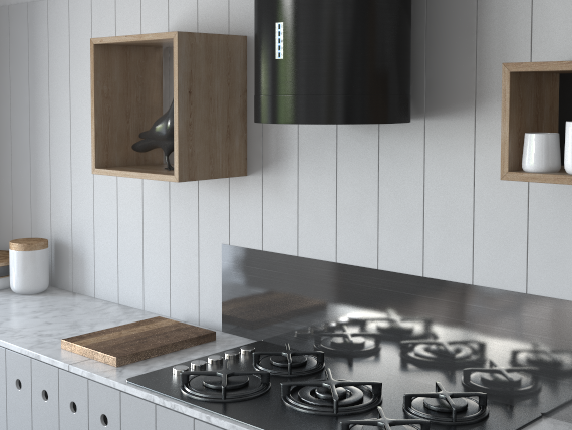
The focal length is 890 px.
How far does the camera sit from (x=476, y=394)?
7.48 feet

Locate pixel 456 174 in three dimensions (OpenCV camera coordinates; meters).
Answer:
(0.45, -0.11, 2.36)

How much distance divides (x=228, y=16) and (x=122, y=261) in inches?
41.7

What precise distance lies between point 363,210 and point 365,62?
56 cm

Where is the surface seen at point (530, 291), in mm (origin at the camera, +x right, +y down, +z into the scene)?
(610, 190, 2249)

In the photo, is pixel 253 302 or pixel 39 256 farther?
pixel 39 256

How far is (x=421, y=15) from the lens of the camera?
2.37m

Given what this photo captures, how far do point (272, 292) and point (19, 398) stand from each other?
34.5 inches

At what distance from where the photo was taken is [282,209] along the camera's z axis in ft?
9.16

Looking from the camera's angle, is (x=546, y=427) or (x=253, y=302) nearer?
(x=546, y=427)

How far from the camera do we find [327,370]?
2460 mm

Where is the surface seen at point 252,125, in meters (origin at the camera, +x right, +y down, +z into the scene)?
(-0.11, -0.29, 2.84)

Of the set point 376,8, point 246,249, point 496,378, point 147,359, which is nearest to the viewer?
point 376,8

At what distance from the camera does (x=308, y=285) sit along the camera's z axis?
274 centimetres

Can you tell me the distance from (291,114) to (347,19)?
266mm

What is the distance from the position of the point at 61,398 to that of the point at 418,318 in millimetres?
1096

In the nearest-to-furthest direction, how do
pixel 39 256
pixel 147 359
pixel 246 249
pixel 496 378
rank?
pixel 496 378 → pixel 147 359 → pixel 246 249 → pixel 39 256

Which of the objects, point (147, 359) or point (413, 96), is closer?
point (413, 96)

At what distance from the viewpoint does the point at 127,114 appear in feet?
9.92

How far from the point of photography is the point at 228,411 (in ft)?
7.42

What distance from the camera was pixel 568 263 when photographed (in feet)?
7.12

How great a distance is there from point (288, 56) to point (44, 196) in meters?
1.88

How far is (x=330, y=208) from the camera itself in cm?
266
